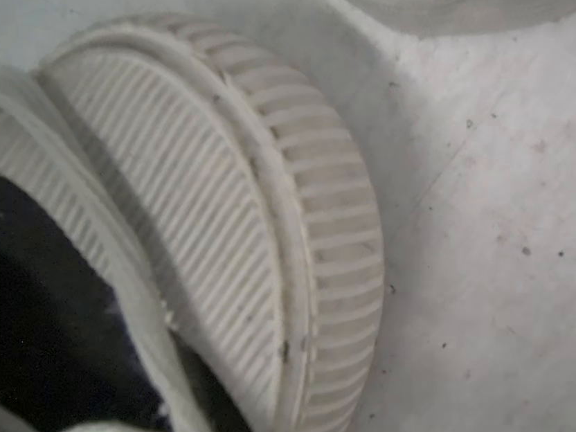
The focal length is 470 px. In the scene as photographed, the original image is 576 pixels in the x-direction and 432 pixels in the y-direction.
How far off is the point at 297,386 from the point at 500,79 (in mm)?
77

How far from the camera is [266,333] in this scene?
8.0cm

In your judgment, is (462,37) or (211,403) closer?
(211,403)

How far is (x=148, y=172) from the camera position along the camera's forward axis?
0.090m

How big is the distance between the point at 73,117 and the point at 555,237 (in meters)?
0.100

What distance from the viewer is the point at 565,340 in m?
0.096

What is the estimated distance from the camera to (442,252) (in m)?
0.107

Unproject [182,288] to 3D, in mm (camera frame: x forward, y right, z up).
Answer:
(86, -17, -12)

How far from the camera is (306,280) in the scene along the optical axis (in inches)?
3.15

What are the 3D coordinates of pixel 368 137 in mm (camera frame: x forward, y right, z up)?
(114, 20, 18)

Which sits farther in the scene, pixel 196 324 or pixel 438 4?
pixel 438 4

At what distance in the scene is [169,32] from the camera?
95mm

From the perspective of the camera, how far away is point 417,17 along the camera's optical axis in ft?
0.361

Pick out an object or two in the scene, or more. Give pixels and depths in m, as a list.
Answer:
- toe cap (204, 222): 0.085 m

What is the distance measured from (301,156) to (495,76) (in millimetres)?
53

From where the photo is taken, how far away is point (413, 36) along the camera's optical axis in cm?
11.0
